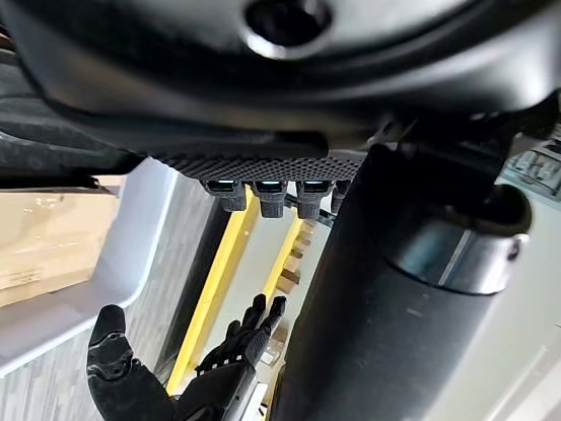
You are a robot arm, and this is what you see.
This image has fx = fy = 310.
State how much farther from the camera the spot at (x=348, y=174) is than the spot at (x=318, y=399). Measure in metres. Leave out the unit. 0.030
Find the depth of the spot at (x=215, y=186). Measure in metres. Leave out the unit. 0.128
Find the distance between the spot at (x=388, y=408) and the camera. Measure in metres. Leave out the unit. 0.066
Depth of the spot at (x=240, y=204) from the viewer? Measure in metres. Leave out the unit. 0.151
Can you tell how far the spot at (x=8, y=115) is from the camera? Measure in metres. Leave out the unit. 0.380
